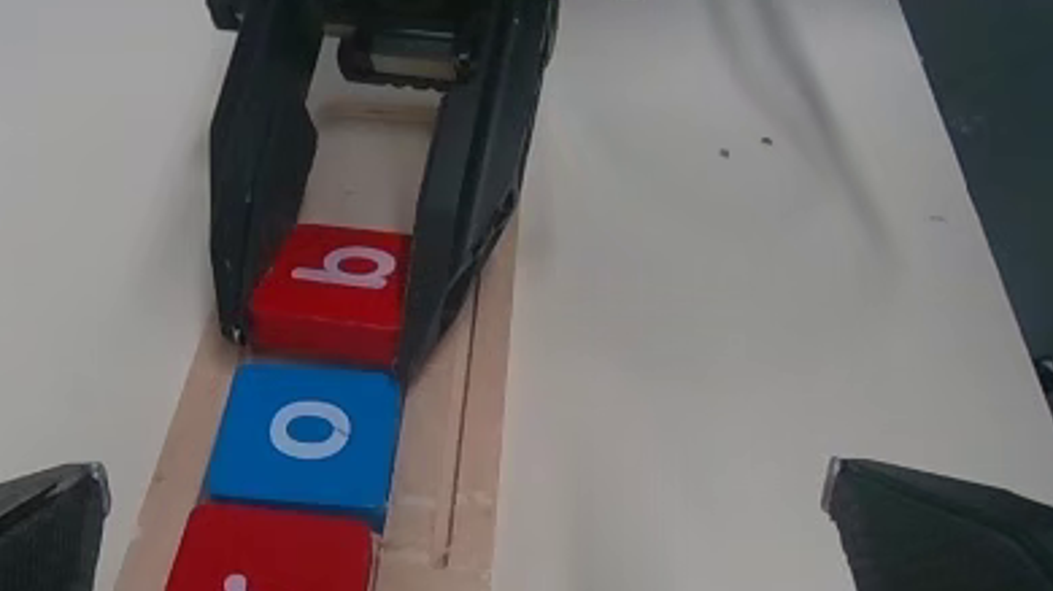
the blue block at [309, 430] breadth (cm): 3.1
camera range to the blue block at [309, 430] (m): 0.188
